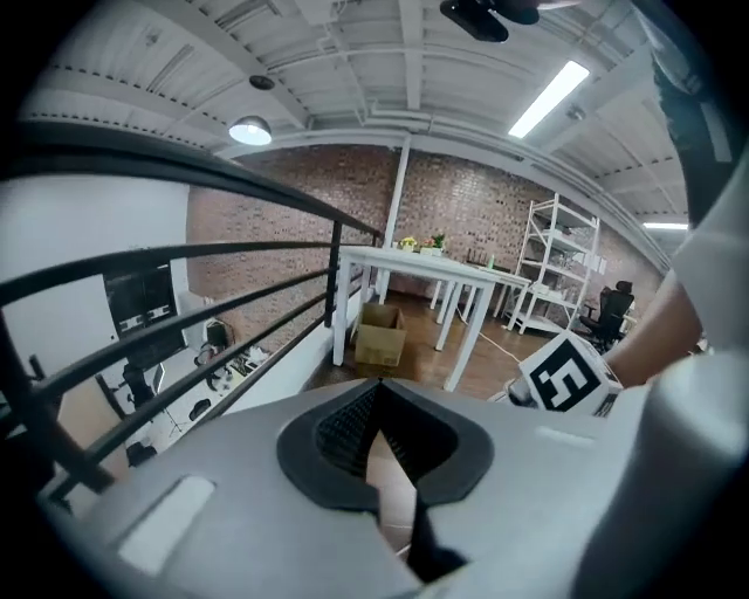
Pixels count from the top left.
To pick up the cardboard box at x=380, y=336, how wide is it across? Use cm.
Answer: 29.0 cm
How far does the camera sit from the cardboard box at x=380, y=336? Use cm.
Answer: 104.8 cm
